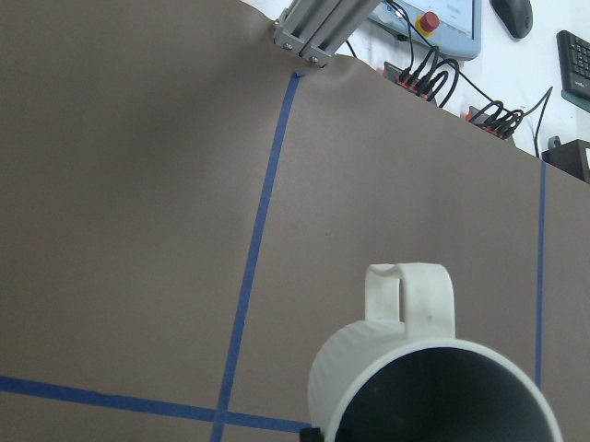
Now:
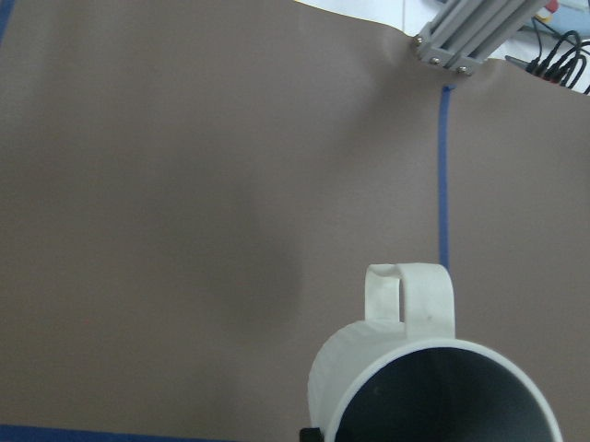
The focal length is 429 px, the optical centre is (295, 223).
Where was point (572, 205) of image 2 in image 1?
[265, 201]
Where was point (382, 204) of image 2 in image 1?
[56, 146]
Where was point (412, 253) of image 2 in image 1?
[71, 200]
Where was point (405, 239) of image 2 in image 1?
[68, 185]
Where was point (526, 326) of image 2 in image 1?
[170, 296]
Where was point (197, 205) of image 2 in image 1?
out of view
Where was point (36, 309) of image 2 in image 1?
out of view
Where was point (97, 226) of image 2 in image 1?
out of view
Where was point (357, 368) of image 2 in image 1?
moved
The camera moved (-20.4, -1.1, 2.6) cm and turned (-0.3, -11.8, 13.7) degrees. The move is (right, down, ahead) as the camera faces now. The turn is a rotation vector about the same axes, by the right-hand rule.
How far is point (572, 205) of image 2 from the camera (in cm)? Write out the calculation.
Same point in image 1: (265, 201)
Lens distortion: small
Corrected for the turn = (265, 201) rotated by (0.3, 11.8, -13.7) degrees = (348, 196)
Disparity in x = 348 - 572 = -224 px
Pixels from centre = 348 - 295 = 53 px
Depth = (focal length · move right - pixels from centre · move ahead) / disparity = (429 · (-20.4) - 53 · 2.6) / (-224) = (-8751.6 - 137.8) / (-224) = -8889.4 / (-224) = 39.7 cm
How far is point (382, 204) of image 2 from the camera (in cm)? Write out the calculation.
Same point in image 1: (56, 146)
Lens distortion: small
Corrected for the turn = (56, 146) rotated by (0.3, 11.8, -13.7) degrees = (150, 194)
Disparity in x = 150 - 382 = -232 px
Pixels from centre = 150 - 295 = -145 px
Depth = (focal length · move right - pixels from centre · move ahead) / disparity = (429 · (-20.4) - (-145) · 2.6) / (-232) = (-8751.6 - (-377)) / (-232) = -8374.6 / (-232) = 36.1 cm
